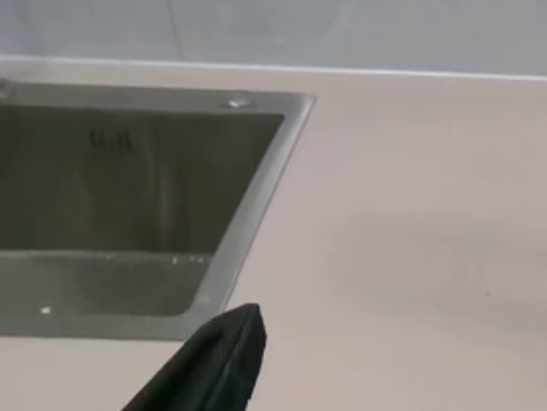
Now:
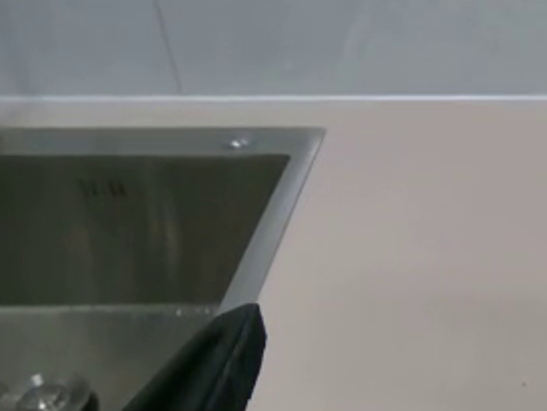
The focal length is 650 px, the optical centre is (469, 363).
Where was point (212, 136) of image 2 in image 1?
[212, 97]
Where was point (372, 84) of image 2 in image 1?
[357, 61]
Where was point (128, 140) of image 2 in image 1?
[134, 98]
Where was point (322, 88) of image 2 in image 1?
[311, 63]
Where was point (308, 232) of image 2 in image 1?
[302, 176]
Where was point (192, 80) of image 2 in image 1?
[192, 50]
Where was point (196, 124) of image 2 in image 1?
[196, 88]
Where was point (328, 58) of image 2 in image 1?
[318, 35]
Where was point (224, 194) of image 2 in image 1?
[222, 149]
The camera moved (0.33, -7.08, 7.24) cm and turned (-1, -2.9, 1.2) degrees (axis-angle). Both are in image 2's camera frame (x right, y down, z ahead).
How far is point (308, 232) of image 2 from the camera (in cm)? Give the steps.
Match in image 1: (302, 176)
Lens distortion: small
With the camera's turn undone = (302, 176) rotated by (1, 2.9, -1.2) degrees = (332, 169)
Disparity in y = 169 - 232 = -63 px
Pixels from centre = 169 - 363 = -194 px
Depth = (focal length * move down - pixels from centre * move ahead) / disparity = (650 * (-7.08) - (-194) * 7.24) / (-63) = (-4602 - (-1404.56)) / (-63) = -3197.44 / (-63) = 50.8 cm
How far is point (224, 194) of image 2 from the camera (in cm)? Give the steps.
Match in image 1: (222, 149)
Lens distortion: small
With the camera's turn undone = (222, 149) rotated by (1, 2.9, -1.2) degrees = (253, 145)
Disparity in y = 145 - 194 = -49 px
Pixels from centre = 145 - 363 = -218 px
Depth = (focal length * move down - pixels from centre * move ahead) / disparity = (650 * (-7.08) - (-218) * 7.24) / (-49) = (-4602 - (-1578.32)) / (-49) = -3023.68 / (-49) = 61.7 cm
